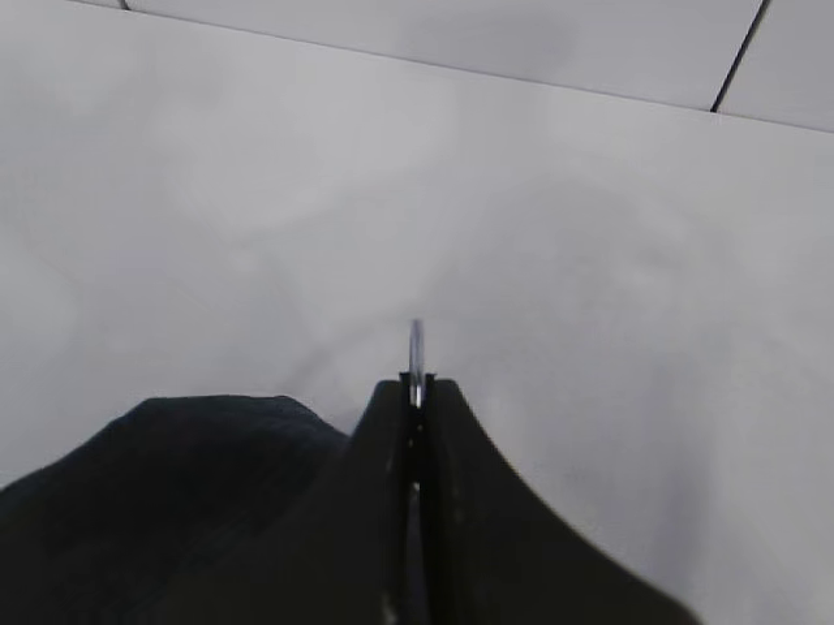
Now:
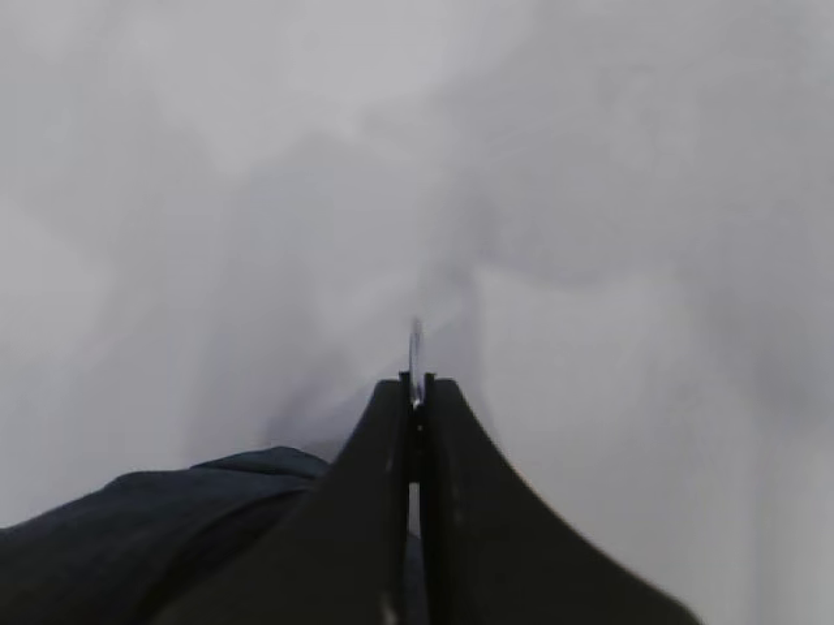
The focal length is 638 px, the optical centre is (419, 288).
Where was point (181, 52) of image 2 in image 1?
[229, 136]
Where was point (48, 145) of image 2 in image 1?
[79, 165]
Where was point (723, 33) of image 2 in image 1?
[619, 259]
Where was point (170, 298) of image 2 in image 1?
[171, 323]
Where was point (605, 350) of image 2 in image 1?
[512, 440]
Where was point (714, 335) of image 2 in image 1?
[582, 445]
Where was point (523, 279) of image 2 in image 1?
[466, 378]
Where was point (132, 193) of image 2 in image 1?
[155, 229]
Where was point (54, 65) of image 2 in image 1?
[101, 103]
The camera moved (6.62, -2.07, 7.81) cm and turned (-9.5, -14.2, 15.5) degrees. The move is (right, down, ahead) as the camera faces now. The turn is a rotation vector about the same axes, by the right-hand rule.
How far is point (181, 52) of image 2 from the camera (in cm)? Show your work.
Match in image 1: (229, 136)
Lens distortion: small
With the camera's turn undone = (229, 136) rotated by (9.5, 14.2, -15.5) degrees = (339, 67)
Disparity in x = 339 - 181 = 158 px
Pixels from centre = 339 - 419 = -80 px
Depth = (focal length · move right - pixels from centre · move ahead) / disparity = (638 · 6.62 - (-80) · 7.81) / 158 = (4223.56 - (-624.8)) / 158 = 4848.36 / 158 = 30.7 cm
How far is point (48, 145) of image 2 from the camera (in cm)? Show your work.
Match in image 1: (79, 165)
Lens distortion: small
With the camera's turn undone = (79, 165) rotated by (9.5, 14.2, -15.5) degrees = (221, 140)
Disparity in x = 221 - 48 = 173 px
Pixels from centre = 221 - 419 = -198 px
Depth = (focal length · move right - pixels from centre · move ahead) / disparity = (638 · 6.62 - (-198) · 7.81) / 173 = (4223.56 - (-1546.38)) / 173 = 5769.94 / 173 = 33.4 cm
